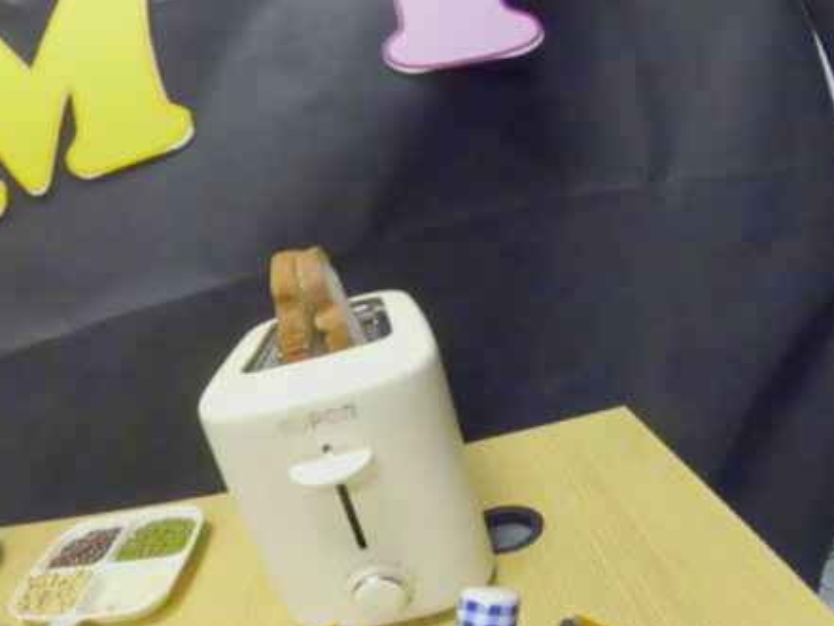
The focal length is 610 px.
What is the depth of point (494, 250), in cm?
57.5
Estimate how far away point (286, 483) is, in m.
0.26
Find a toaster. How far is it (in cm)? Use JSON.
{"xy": [333, 432], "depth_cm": 25.3}
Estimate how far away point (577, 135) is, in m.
0.55
